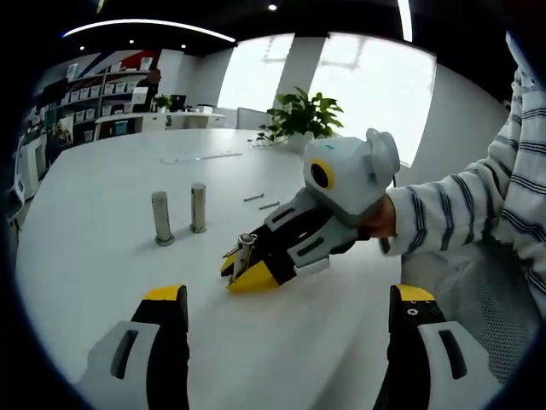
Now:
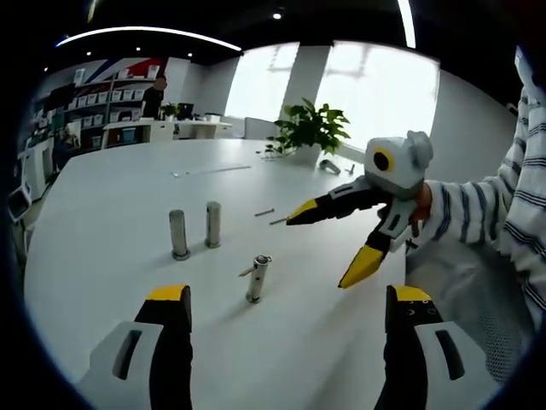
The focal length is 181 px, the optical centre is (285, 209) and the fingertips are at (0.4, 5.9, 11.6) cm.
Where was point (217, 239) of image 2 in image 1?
[203, 224]
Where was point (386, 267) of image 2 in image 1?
[379, 256]
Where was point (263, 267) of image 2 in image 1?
[248, 247]
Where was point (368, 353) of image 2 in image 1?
[369, 349]
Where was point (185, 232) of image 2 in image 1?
[168, 217]
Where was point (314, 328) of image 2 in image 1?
[306, 316]
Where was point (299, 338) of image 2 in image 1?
[289, 326]
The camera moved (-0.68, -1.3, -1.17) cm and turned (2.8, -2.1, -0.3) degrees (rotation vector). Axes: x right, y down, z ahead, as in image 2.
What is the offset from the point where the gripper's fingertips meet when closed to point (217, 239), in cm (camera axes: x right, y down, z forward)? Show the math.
Same point in image 1: (203, 224)
Lens distortion: small
With the camera's turn undone = (203, 224) rotated by (-2.8, 2.1, 0.3) degrees = (210, 232)
Shift in x = 210 - 217 = -7 px, too small to triangulate
Depth by eye: about 24.8 cm
Right of the camera: about -9.8 cm
Down from the camera: about 4.4 cm
From the fingertips = (right, down, depth) - fingertips = (-9.8, 4.4, 24.8) - (0.4, 5.9, 11.6) = (-10.2, -1.5, 13.2) cm
Would closing now pinch that exact spot? no
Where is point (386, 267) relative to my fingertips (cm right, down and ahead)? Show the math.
Same point in image 1: (379, 256)
Lens distortion: too large to triangulate
Depth by eye: about 29.6 cm
Right of the camera: about 19.4 cm
Down from the camera: about 11.3 cm
From the fingertips = (right, down, depth) - fingertips = (19.4, 11.3, 29.6) - (0.4, 5.9, 11.6) = (19.0, 5.4, 18.0) cm
Would closing now pinch that exact spot? no
